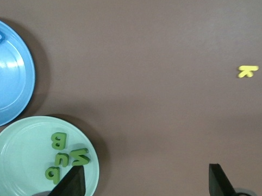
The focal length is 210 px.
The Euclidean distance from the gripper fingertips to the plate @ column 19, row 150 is 35 cm.
